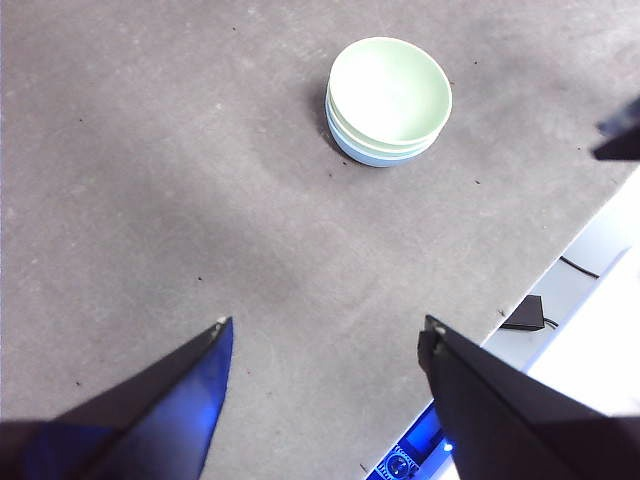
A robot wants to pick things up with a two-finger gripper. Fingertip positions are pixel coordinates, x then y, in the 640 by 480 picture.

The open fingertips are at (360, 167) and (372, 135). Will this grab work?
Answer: Yes

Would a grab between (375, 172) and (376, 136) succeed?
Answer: Yes

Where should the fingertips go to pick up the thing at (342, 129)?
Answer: [[306, 96], [354, 115]]

